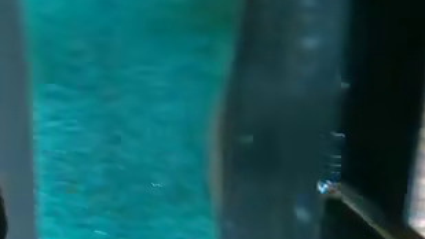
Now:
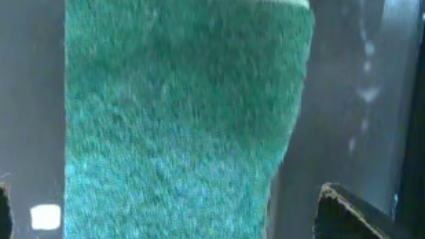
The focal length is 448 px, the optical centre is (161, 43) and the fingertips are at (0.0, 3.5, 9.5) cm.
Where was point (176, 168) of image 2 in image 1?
[130, 112]
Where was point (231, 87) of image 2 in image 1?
[173, 35]
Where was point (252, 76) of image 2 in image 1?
[190, 26]
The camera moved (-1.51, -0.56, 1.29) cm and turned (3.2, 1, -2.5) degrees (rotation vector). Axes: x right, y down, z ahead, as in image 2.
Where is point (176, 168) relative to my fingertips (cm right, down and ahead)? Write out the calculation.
Same point in image 1: (130, 112)
Lens distortion: small
With the camera's turn undone = (130, 112) rotated by (-3.2, -1, 2.5) degrees = (118, 136)
Disparity in x = 118 - 176 = -58 px
Pixels from centre = 118 - 161 = -43 px
Depth = (focal length * move right - pixels from centre * move ahead) / disparity = (448 * (-1.51) - (-43) * 1.29) / (-58) = (-676.48 - (-55.47)) / (-58) = -621.01 / (-58) = 10.7 cm
Right of the camera = (x - centre x) * depth / focal length = (176 - 161) * 10.7 / 448 = 0.4 cm
Down from the camera = (y - centre y) * depth / focal length = (168 - 43) * 10.7 / 448 = 3.0 cm
From the fingertips = (right, down, depth) - fingertips = (0.4, 3.0, 10.7) - (0.0, 3.5, 9.5) = (0.4, -0.5, 1.2) cm
Between the fingers? maybe
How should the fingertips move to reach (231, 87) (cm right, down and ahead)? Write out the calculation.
Same point in image 1: (173, 35)
Lens distortion: small
With the camera's turn undone = (173, 35) rotated by (-3.2, -1, 2.5) degrees = (165, 60)
Disparity in x = 165 - 231 = -66 px
Pixels from centre = 165 - 161 = 4 px
Depth = (focal length * move right - pixels from centre * move ahead) / disparity = (448 * (-1.51) - 4 * 1.29) / (-66) = (-676.48 - 5.16) / (-66) = -681.64 / (-66) = 10.3 cm
Right of the camera = (x - centre x) * depth / focal length = (231 - 161) * 10.3 / 448 = 1.6 cm
Down from the camera = (y - centre y) * depth / focal length = (87 - 43) * 10.3 / 448 = 1.0 cm
From the fingertips = (right, down, depth) - fingertips = (1.6, 1.0, 10.3) - (0.0, 3.5, 9.5) = (1.6, -2.5, 0.8) cm
Between the fingers? no
